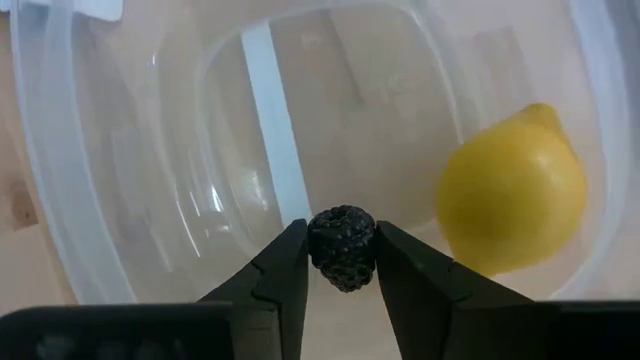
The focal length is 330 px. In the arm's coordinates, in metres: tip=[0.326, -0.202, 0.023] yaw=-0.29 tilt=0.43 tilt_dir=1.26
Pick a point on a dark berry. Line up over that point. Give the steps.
Dark berry: pixel (341, 246)
Spot straight below the gripper: (349, 234)
Error right in the image ≈ -0.005 m
Error up in the image ≈ -0.002 m
Image right, in the arm's axes = (cos(yaw), sin(yaw)) = (cos(-0.29), sin(-0.29)) = (0.958, -0.286)
Image up, in the arm's axes = (-sin(yaw), cos(yaw)) = (0.286, 0.958)
Move = error right · image right + error up · image up = -0.005 · (0.958, -0.286) + (-0.002) · (0.286, 0.958) = (-0.005, 0.000) m
Target = tip + move = (0.326, -0.202) + (-0.005, 0.000) = (0.321, -0.202) m
Length of the move = √((-0.005)² + 0.000²) = 0.005 m
Lined up already (within 0.02 m)? 0.005 < 0.02, so yes
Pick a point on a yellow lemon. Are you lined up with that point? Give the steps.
Yellow lemon: pixel (510, 198)
Spot straight below the gripper: (349, 234)
Error right in the image ≈ 0.046 m
Error up in the image ≈ 0.012 m
Image right, in the arm's axes = (cos(yaw), sin(yaw)) = (cos(-0.29), sin(-0.29)) = (0.958, -0.286)
Image up, in the arm's axes = (-sin(yaw), cos(yaw)) = (0.286, 0.958)
Move = error right · image right + error up · image up = 0.046 · (0.958, -0.286) + 0.012 · (0.286, 0.958) = (0.047, -0.002) m
Target = tip + move = (0.326, -0.202) + (0.047, -0.002) = (0.373, -0.204) m
Length of the move = √(0.047² + (-0.002)²) = 0.047 m
Lined up (within 0.02 m)? 0.047 ≥ 0.02, so no
